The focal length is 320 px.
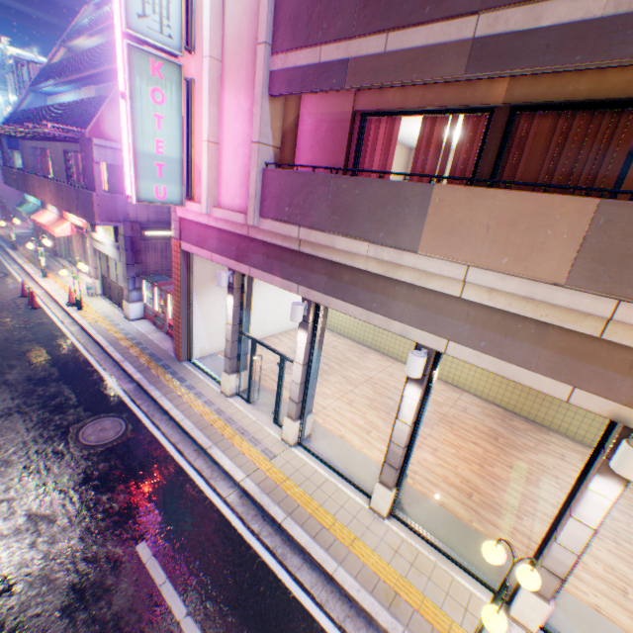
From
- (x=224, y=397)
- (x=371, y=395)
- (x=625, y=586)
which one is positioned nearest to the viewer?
(x=625, y=586)

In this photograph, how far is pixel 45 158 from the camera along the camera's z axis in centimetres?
2016

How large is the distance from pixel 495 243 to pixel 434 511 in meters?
6.32

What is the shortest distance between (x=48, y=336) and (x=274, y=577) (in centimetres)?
1267

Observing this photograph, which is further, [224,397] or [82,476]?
[224,397]

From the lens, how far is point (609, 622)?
5.77m

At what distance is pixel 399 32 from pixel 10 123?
2736cm

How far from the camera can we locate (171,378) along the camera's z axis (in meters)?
10.8

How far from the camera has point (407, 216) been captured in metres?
5.21

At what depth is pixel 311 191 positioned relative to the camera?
638 cm

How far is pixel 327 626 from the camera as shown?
5.32 m

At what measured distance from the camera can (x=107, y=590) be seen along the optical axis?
535cm

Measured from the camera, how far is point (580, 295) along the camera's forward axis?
4008 millimetres

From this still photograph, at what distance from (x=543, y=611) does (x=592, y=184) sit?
6.97 metres

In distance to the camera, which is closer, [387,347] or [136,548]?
[136,548]

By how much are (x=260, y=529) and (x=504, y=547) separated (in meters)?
5.28

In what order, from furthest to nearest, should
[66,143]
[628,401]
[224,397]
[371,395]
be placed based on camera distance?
[66,143] → [371,395] → [224,397] → [628,401]

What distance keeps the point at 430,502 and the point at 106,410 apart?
9224mm

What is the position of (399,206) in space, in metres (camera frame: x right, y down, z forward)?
(1.38, -1.84, 5.28)

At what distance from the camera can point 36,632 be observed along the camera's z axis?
477cm

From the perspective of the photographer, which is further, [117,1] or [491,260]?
[117,1]

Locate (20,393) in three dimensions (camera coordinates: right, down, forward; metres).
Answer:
(-8.86, 2.29, 9.47)

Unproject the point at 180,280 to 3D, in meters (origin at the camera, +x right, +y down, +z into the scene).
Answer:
(-4.62, -1.23, 10.75)
